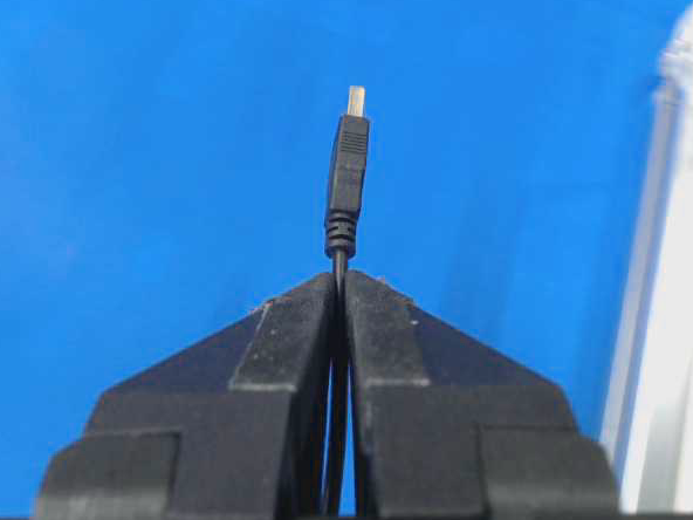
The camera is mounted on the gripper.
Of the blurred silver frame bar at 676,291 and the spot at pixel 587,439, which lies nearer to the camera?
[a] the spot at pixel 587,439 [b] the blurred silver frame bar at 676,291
a
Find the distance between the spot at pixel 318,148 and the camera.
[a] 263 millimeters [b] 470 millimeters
a
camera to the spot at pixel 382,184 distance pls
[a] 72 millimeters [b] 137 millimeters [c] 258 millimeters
c
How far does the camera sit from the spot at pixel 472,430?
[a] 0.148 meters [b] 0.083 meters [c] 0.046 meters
b
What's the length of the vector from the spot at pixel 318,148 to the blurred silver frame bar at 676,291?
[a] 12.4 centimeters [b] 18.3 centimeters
a
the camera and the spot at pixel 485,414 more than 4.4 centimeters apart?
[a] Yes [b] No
a
